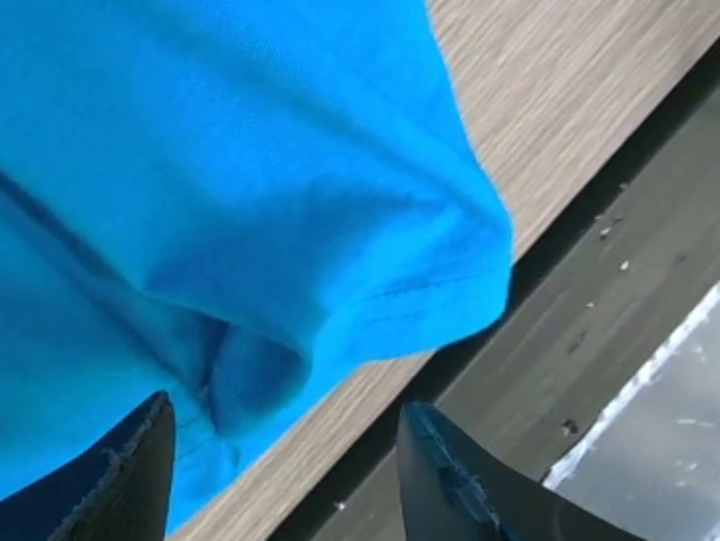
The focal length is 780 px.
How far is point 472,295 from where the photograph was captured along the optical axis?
186mm

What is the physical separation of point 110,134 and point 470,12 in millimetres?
87

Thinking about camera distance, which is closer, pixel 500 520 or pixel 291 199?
pixel 500 520

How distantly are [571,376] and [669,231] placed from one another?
63 mm

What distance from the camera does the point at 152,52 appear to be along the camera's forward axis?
0.400 ft

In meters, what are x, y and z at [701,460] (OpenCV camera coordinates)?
(0.203, 0.114, 0.472)

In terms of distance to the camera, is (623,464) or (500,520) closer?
(500,520)

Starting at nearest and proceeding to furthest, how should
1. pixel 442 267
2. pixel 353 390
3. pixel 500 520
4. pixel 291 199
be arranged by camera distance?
pixel 500 520 → pixel 291 199 → pixel 442 267 → pixel 353 390

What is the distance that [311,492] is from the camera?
236mm

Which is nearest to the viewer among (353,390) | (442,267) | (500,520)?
(500,520)

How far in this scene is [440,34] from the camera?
17.1 cm

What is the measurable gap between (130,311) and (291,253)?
3.3cm

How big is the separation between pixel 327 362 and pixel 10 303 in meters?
0.067

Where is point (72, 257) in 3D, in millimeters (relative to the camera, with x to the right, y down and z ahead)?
(-50, -2, 134)

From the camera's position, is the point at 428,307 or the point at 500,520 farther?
the point at 428,307

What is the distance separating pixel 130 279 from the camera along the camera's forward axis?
0.452 ft

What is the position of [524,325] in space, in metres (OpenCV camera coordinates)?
(0.053, 0.018, 0.258)

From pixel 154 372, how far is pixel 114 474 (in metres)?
0.061

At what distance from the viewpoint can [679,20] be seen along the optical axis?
0.746 ft

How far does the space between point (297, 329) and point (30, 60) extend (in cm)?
6.2

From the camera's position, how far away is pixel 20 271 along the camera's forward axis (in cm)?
13.1

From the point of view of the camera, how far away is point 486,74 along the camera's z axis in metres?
0.187

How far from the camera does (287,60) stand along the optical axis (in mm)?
134
